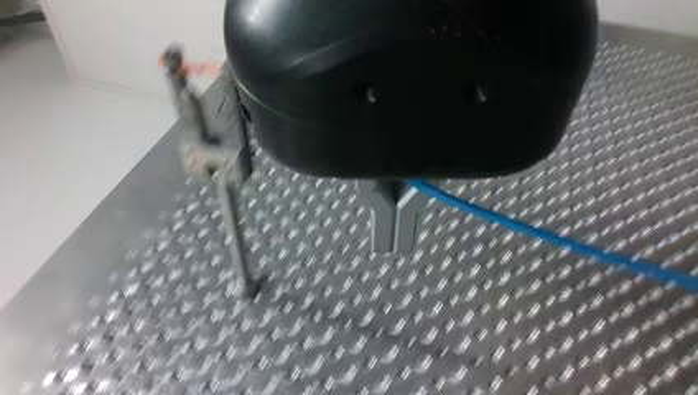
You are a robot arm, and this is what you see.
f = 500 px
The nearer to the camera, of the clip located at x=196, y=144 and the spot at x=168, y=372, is the clip located at x=196, y=144.
